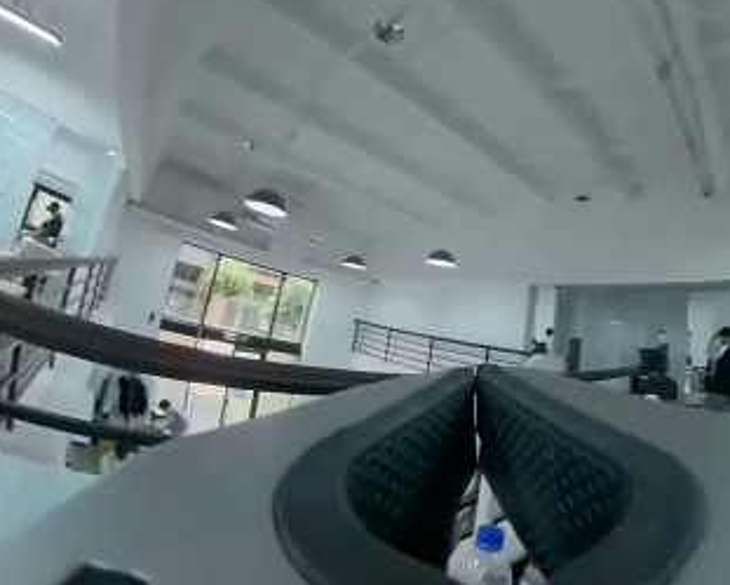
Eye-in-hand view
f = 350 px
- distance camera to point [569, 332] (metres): 5.806
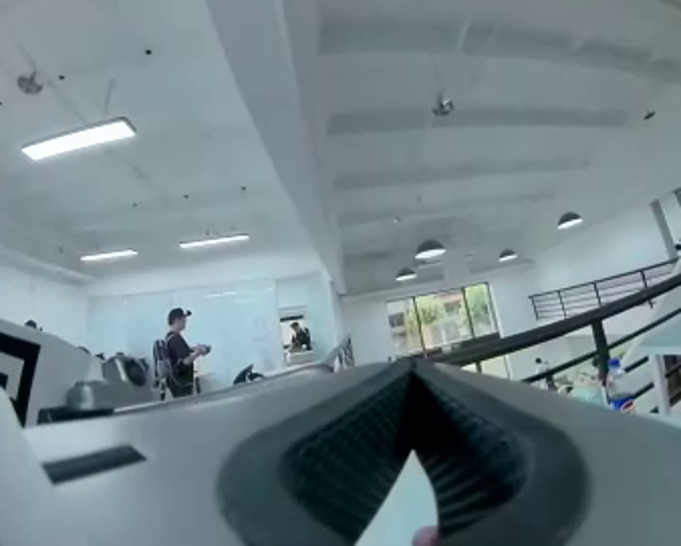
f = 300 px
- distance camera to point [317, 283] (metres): 6.084
